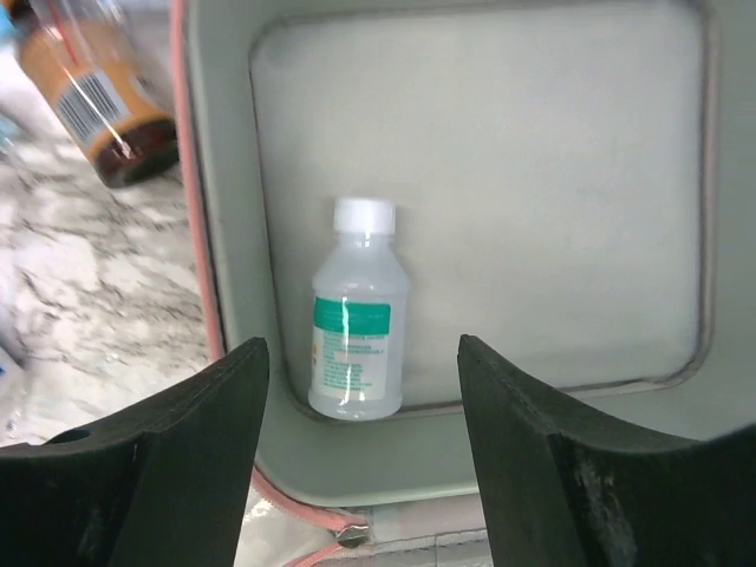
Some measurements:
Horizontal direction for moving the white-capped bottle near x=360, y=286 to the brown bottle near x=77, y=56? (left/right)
left
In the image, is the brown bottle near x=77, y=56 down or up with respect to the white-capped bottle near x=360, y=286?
up
